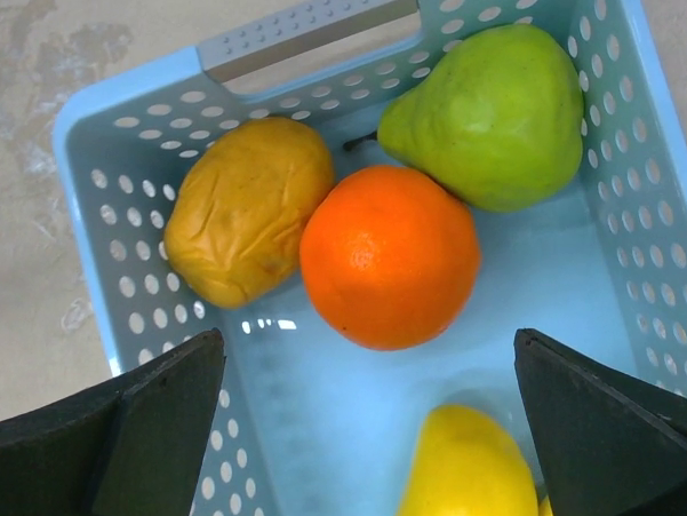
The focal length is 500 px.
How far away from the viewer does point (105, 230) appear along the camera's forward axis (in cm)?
19.8

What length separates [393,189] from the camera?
183mm

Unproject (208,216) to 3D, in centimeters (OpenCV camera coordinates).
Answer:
(-5.4, -1.7, 20.6)

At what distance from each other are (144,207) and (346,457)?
0.507 ft

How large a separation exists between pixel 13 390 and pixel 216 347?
220 millimetres

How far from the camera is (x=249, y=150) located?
207 mm

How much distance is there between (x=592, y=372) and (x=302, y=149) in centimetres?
14.6

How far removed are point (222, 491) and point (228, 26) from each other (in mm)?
231

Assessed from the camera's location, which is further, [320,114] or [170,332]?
[320,114]

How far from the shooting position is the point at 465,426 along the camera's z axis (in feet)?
0.68

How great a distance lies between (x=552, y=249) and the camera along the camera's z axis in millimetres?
231

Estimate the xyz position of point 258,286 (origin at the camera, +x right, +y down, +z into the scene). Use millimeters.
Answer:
(-36, 13, 219)

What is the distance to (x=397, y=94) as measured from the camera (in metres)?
0.24

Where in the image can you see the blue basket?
(671, 245)

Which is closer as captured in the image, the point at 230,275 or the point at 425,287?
the point at 425,287

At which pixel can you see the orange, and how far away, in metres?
[390, 258], 0.179 metres

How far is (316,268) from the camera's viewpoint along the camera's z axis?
0.19m

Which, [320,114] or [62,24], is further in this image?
[62,24]

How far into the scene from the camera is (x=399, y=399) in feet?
0.80
